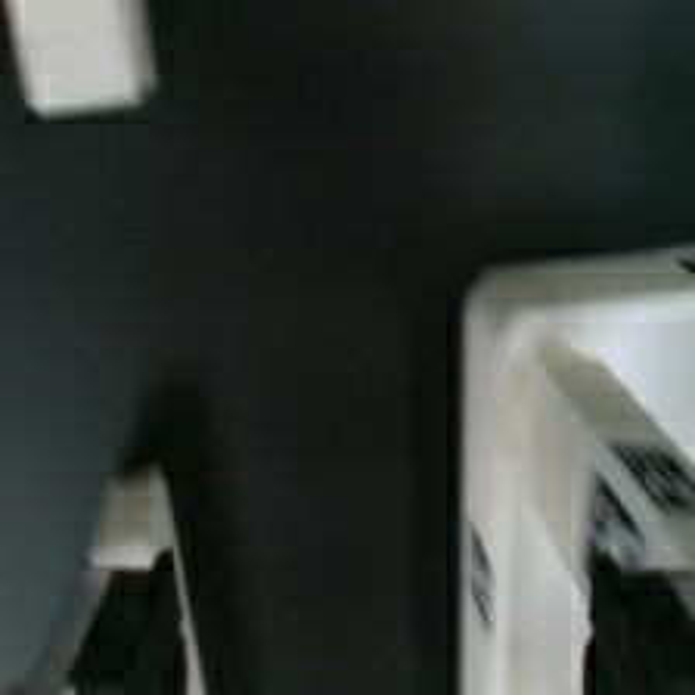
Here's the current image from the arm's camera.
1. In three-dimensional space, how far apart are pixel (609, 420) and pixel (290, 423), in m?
About 0.126 m
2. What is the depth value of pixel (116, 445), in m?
About 0.208 m
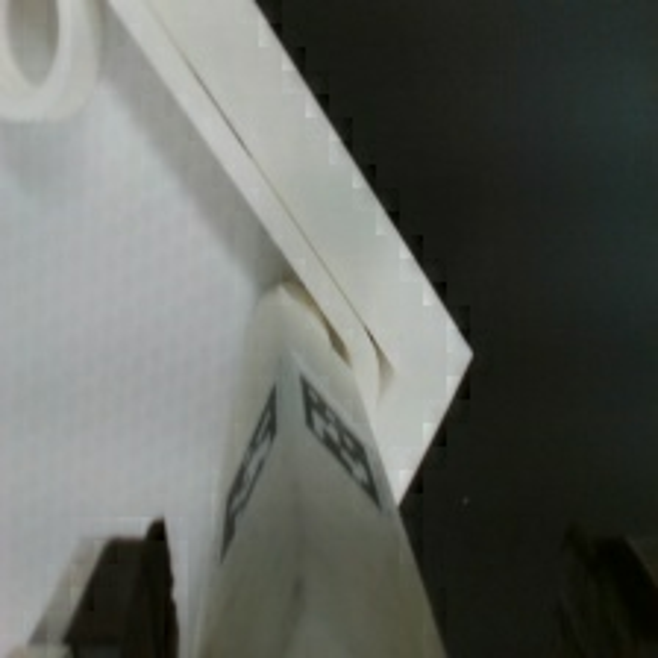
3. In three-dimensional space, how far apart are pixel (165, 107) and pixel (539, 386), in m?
About 0.162 m
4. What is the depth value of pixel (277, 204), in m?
About 0.146 m
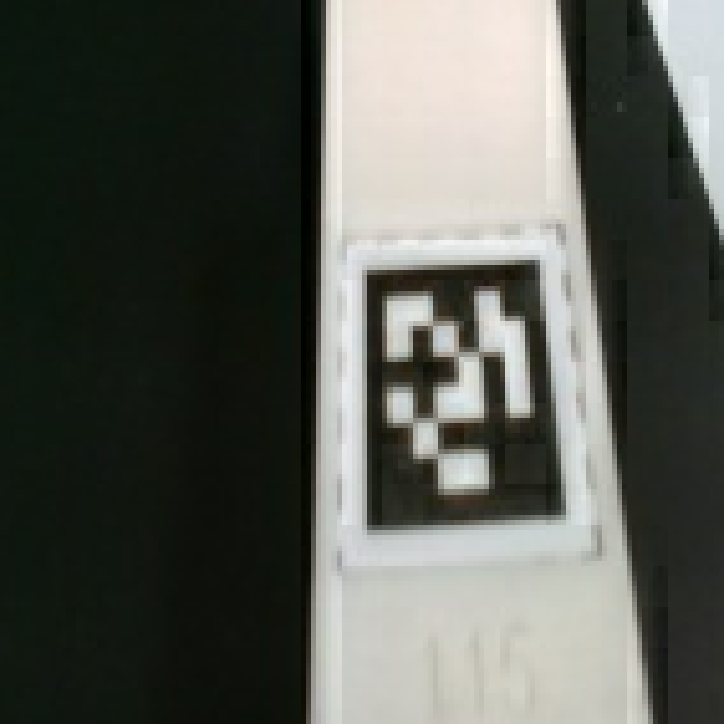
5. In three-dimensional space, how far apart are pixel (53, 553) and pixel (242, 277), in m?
About 0.037 m
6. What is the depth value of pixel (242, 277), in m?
About 0.132 m
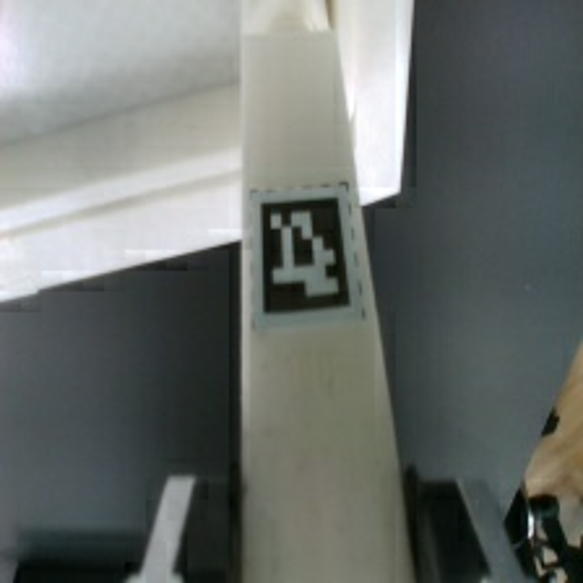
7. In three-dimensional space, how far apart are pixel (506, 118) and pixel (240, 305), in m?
About 0.160 m
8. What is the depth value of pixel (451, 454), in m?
About 0.375 m
